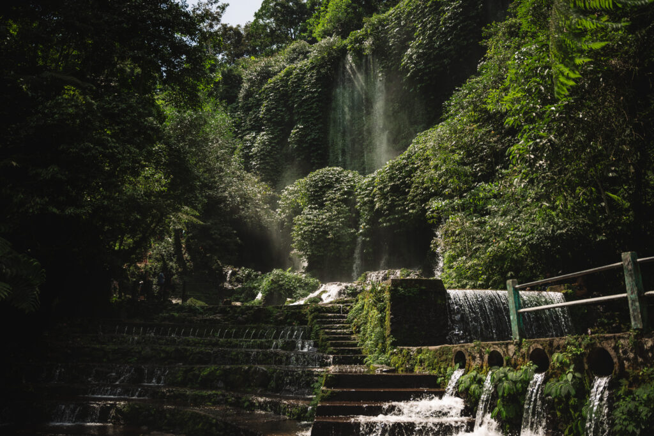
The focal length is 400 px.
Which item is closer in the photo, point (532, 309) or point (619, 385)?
point (619, 385)

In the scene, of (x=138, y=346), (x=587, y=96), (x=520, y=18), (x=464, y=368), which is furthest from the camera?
(x=138, y=346)

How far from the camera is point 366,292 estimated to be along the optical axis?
31.8 ft

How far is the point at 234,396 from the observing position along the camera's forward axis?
7.14m

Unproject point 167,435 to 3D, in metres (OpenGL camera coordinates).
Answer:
(-2.43, -3.30, -6.15)

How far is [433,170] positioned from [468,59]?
29.5 feet

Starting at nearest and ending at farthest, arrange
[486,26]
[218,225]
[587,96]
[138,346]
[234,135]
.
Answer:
[587,96] < [138,346] < [486,26] < [218,225] < [234,135]

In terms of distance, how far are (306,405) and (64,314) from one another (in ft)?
35.8

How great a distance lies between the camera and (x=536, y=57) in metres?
7.10

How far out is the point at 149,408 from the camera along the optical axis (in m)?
6.78

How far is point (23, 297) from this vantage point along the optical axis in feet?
14.4

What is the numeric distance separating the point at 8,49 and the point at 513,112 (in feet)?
37.0

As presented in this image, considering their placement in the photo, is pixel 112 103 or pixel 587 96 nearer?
pixel 587 96

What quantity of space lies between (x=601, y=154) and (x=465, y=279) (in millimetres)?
4957

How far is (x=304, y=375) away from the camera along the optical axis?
7.60 m

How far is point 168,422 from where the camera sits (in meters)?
6.49

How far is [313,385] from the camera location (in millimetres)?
7336

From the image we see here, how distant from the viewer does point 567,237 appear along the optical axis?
9.18 m

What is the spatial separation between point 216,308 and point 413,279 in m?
8.03

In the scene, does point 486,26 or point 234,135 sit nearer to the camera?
point 486,26

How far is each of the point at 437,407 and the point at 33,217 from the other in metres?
9.96

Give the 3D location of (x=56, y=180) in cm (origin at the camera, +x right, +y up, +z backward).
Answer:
(-633, 87, -945)

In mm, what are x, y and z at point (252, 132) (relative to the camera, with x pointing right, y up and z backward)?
(-5755, 6620, -31266)
